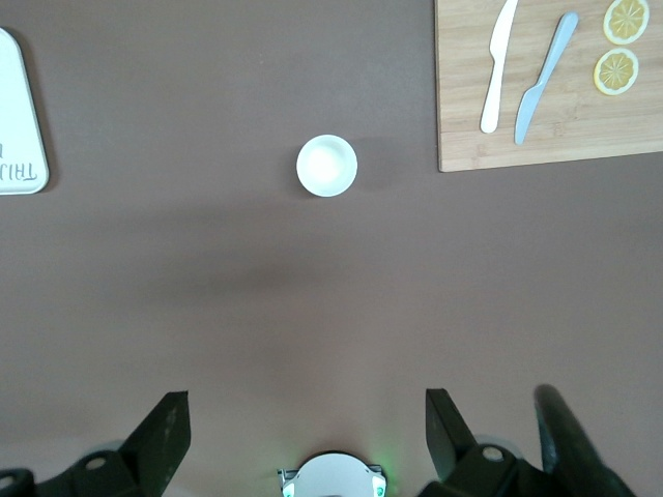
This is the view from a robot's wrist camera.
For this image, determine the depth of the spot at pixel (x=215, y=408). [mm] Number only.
684
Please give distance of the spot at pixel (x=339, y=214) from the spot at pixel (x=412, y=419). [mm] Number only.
385
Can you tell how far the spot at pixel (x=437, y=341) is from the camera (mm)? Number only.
657
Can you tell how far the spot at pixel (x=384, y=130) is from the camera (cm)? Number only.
57.0
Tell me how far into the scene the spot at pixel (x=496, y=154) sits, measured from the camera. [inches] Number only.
22.4
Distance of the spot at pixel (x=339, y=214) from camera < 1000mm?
yes
